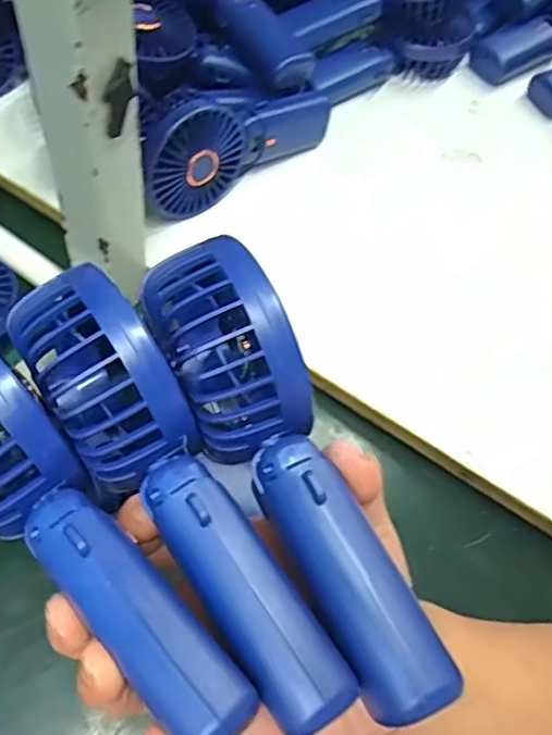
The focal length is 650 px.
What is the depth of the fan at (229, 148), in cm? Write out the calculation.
Opposite edges: (147, 198), (325, 95)
Actual size ≈ 16.0 cm
Apparent size = √((325 − 147)² + (198 − 95)²) = 206 px
Distance = focal length × actual size ÷ apparent size = 650 × 16.0 ÷ 206 = 50.5 cm
